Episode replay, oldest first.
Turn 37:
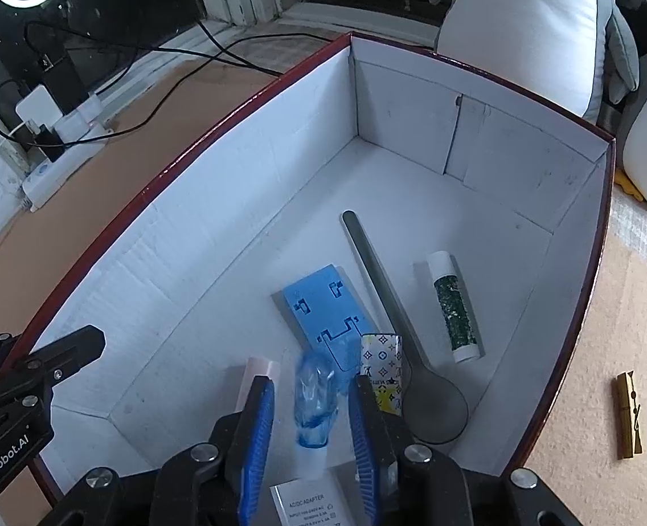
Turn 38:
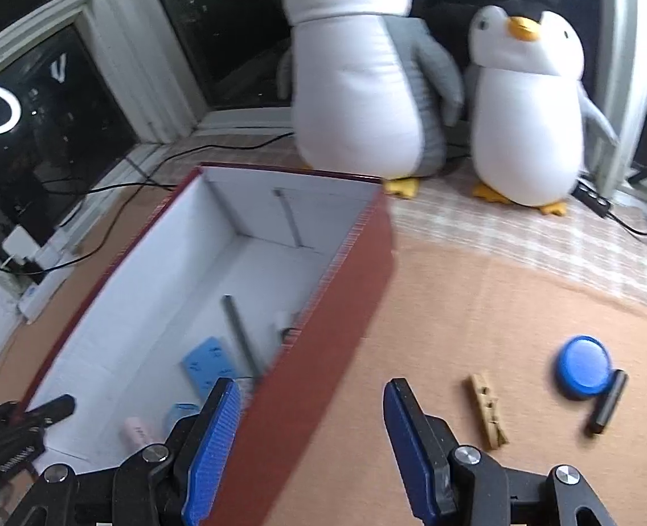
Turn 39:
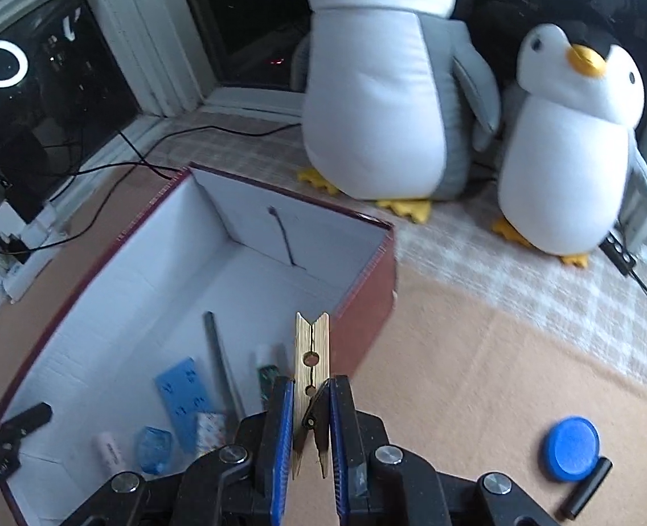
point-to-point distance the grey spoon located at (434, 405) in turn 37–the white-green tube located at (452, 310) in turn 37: 5.5 cm
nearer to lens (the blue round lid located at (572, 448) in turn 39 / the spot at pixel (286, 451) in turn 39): The spot at pixel (286, 451) in turn 39
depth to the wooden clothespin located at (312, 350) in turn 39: 11.9 cm
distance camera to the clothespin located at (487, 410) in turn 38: 20.8 cm
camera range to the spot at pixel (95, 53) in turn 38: 45.1 cm
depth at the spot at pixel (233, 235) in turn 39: 34.7 cm
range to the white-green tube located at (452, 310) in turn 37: 19.5 cm
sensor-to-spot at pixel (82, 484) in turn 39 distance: 21.8 cm
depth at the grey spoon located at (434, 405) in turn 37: 17.6 cm
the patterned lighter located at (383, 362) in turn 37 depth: 18.2 cm
